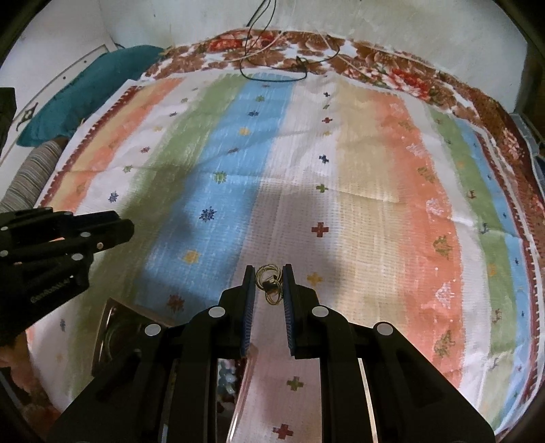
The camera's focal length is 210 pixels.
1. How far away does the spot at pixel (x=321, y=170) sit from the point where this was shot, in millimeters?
282 mm
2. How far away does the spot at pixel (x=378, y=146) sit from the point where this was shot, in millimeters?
316 mm
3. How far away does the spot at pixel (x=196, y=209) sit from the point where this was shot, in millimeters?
264 mm
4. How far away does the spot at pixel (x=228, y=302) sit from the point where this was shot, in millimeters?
88 mm
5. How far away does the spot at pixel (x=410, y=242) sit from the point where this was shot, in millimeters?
228 mm
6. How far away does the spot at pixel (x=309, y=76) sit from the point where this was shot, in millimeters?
458 mm
